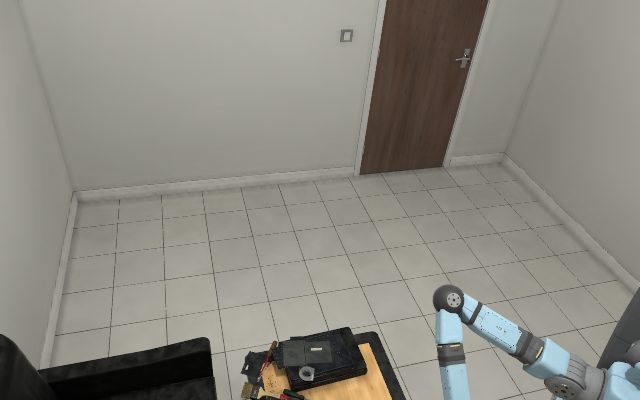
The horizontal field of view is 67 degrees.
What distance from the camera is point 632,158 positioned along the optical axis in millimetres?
3158

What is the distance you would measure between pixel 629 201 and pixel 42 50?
381.6cm

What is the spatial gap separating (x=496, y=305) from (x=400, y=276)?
24.56 inches

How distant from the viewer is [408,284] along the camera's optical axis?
3.16m

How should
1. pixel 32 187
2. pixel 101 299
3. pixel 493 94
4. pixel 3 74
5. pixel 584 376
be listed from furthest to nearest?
1. pixel 493 94
2. pixel 101 299
3. pixel 32 187
4. pixel 3 74
5. pixel 584 376

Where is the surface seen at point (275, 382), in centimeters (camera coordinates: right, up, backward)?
(-18.1, -74.4, -197.5)

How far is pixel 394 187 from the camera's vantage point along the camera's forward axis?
4.01m

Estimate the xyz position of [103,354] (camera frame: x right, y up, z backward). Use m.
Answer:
(-1.154, -0.823, -2.584)

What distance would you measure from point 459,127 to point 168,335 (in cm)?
279.6

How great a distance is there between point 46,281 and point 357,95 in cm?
237.5

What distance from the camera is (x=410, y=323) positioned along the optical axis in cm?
291.0

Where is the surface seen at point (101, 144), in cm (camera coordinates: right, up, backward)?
(-149.9, 38.1, -332.6)

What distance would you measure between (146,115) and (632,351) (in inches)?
117.71

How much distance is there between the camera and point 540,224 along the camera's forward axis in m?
3.77

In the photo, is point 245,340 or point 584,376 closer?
point 584,376

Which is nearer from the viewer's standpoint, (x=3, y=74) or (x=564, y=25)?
(x=3, y=74)

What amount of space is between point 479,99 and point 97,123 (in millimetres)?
2902

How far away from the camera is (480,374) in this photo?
2670mm

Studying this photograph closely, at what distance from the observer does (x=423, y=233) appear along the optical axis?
3.58 m

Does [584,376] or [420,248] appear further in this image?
[420,248]

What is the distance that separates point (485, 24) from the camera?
354.6cm

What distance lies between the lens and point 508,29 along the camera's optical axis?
3.64 m

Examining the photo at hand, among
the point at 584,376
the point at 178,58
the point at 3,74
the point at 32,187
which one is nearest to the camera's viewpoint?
the point at 584,376
